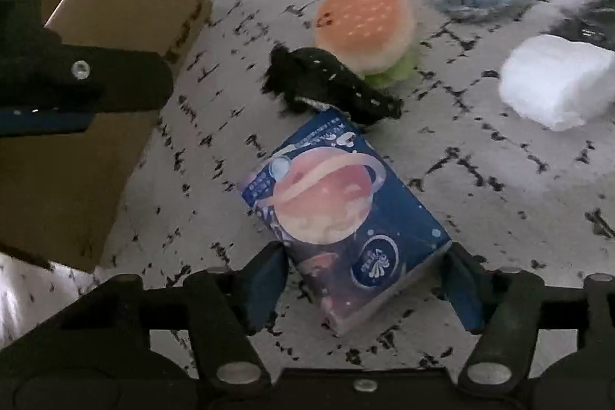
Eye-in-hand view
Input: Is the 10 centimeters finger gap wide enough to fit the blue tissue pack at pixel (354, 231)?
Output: yes
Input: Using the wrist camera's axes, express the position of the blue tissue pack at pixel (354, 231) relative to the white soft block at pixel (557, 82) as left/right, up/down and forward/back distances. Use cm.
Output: left 7.4 centimeters, down 5.0 centimeters, back 1.8 centimeters
